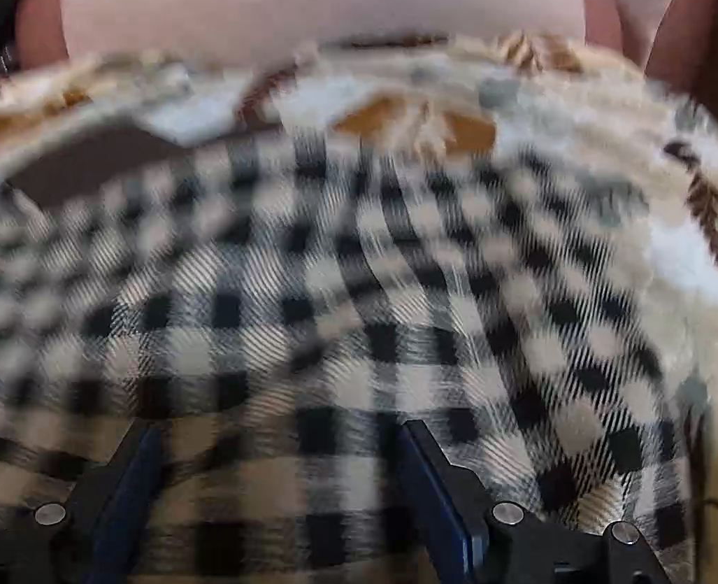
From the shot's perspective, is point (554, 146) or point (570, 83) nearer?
point (554, 146)

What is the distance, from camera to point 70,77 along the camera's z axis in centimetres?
35.1

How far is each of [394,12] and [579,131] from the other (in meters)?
0.25

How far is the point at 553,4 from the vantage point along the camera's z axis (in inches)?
17.08

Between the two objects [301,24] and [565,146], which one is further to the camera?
[301,24]

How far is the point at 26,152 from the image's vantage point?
28.6cm

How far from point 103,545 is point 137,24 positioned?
0.52 meters

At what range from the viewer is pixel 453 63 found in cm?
38.5

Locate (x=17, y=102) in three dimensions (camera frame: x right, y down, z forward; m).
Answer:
(-0.355, -0.217, 0.322)

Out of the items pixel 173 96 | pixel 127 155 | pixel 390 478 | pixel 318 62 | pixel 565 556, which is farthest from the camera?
pixel 318 62

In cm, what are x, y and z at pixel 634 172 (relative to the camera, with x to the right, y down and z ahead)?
(24.4, -10.3, 30.7)

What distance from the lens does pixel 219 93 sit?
0.36 meters

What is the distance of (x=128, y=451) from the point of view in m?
0.09

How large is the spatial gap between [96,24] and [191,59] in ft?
0.43

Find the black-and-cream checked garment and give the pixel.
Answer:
[256, 322]

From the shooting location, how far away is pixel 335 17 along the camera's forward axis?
419 millimetres

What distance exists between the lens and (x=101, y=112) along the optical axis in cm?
33.0

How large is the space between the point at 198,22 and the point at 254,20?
2.52 inches
